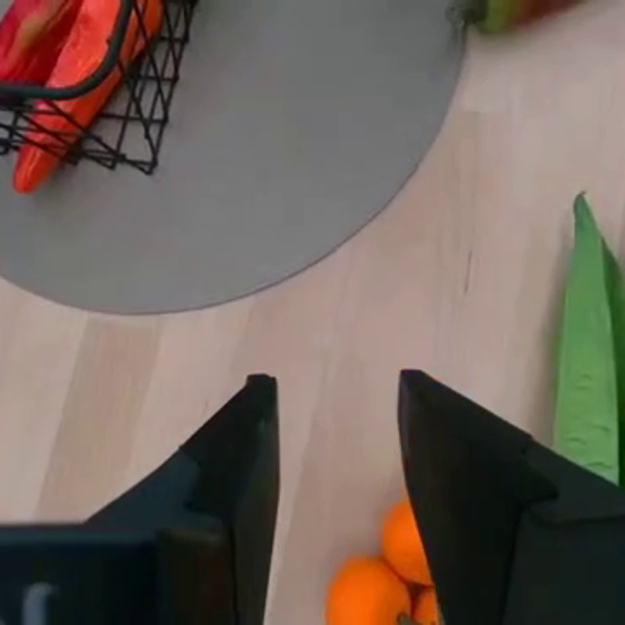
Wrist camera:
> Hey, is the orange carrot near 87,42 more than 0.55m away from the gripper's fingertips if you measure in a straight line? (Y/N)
N
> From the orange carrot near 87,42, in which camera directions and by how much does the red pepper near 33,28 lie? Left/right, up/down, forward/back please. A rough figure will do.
left by 0.04m, up by 0.01m, forward by 0.01m
